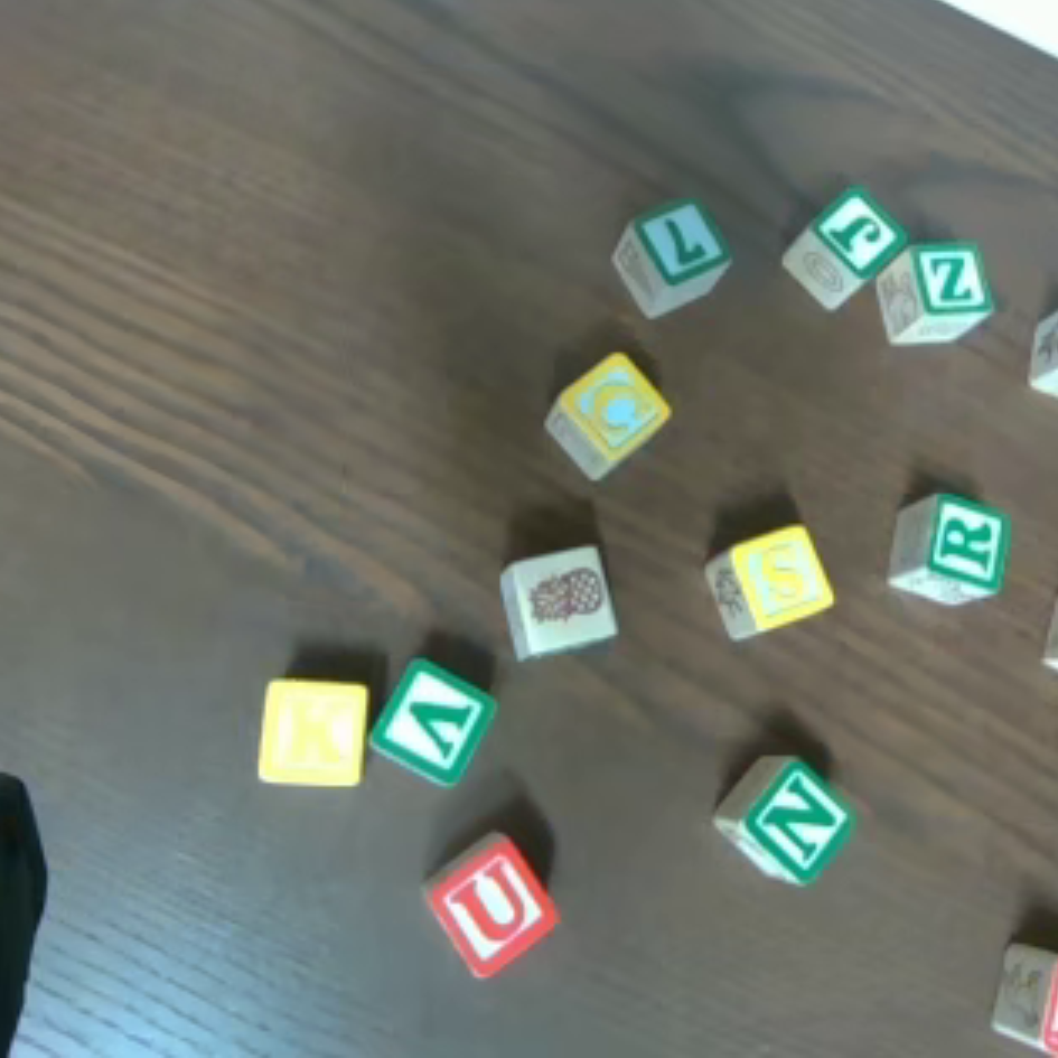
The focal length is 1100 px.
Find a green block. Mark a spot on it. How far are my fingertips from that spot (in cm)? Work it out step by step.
Where the fingertips would meet: at (551, 840), depth ≈ 9.5 cm
Green block: at (438, 717), depth ≈ 34.0 cm
Ahead = object depth - fingertip depth = 34.0 - 9.5 = 24.5 cm
Right of the fingertips ≈ -3.8 cm
Down from the fingertips ≈ 4.8 cm
Distance = √(ahead² + right² + down²) = √(24.5² + (-3.8)² + 4.8²) = 25.3 cm
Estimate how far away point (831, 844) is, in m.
0.351
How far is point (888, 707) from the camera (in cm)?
39.9
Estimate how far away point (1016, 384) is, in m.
0.445
